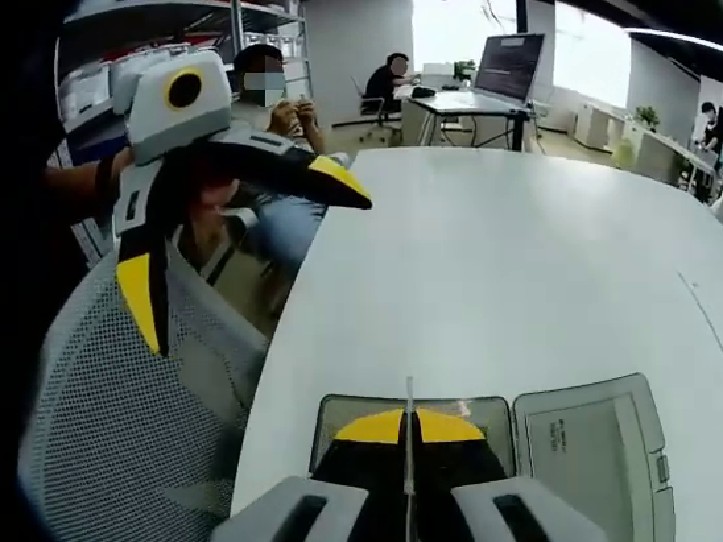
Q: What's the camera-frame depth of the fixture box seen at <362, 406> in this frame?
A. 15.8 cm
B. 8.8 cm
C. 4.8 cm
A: A
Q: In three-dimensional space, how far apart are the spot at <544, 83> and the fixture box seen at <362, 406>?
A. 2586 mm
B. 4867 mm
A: B
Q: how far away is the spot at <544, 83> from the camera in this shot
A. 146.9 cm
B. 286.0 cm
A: B
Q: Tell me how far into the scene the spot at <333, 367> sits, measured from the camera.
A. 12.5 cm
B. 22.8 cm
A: B
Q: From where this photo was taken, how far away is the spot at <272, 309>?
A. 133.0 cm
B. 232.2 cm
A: A
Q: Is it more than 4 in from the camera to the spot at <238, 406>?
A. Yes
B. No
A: A
